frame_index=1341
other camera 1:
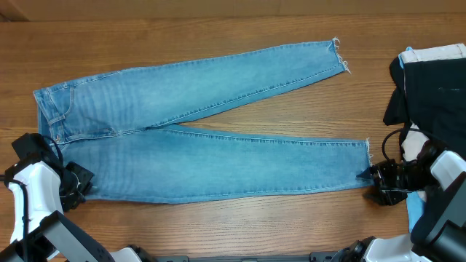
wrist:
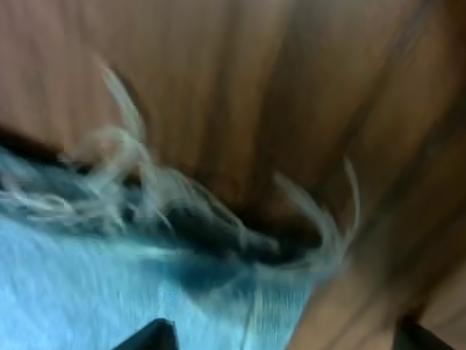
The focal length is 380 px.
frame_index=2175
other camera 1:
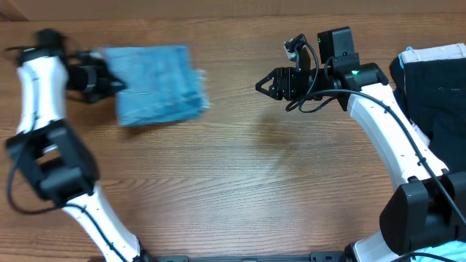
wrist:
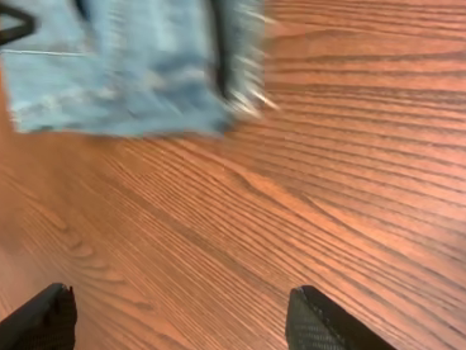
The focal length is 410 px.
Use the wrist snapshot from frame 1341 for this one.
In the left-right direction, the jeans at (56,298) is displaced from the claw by 2.9 inches left.
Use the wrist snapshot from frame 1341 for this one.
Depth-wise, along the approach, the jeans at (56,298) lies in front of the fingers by 1.0 inches.
